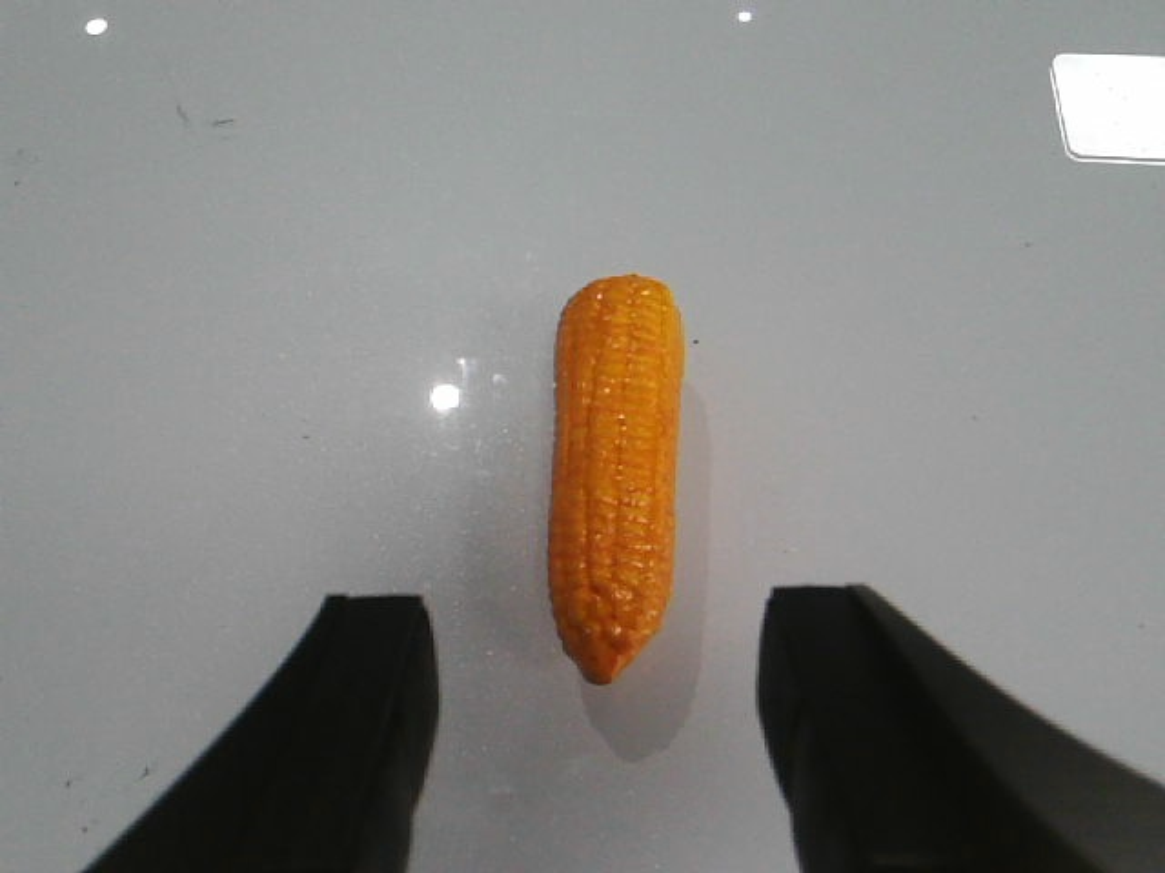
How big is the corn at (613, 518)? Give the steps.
Actual size ~ 13.1 cm
Edges: (608, 681), (622, 278)
Size in the image = sqrt((622 - 608)**2 + (681 - 278)**2) = 403 px
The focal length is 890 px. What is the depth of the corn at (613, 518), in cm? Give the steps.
Depth = focal length * actual size / size in the image = 890 * 13.1 / 403 = 28.9 cm
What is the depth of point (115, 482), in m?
0.322
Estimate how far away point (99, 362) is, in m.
0.348
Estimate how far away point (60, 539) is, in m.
0.313
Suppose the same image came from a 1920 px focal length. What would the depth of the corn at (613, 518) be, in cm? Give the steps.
Depth = focal length * actual size / size in the image = 1920 * 13.1 / 403 = 62.4 cm
